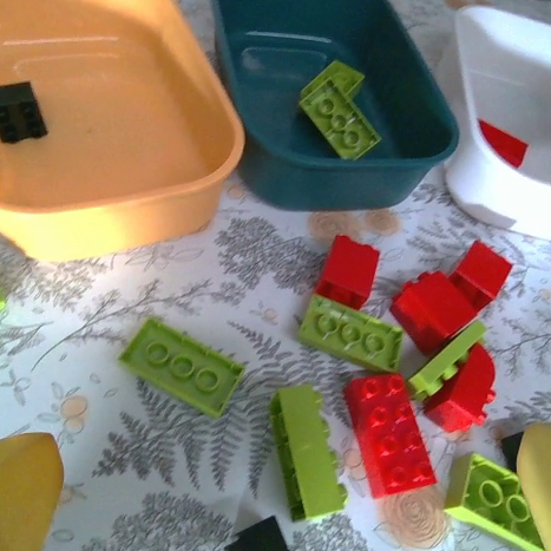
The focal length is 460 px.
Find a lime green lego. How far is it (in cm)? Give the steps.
Position in the image: (162, 354)
Edges: (133, 339), (231, 393)
Span in pixels = √((231 - 133)² + (393 - 339)²) = 112 px
Real span ≈ 6.3 cm
Depth = focal length · real span / span in pixels = 460 · 6.3 / 112 = 25.9 cm
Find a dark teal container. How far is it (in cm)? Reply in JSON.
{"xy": [274, 44], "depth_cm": 44.3}
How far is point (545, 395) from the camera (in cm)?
30.8
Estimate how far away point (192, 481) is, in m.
0.24
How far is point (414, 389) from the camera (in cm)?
27.0
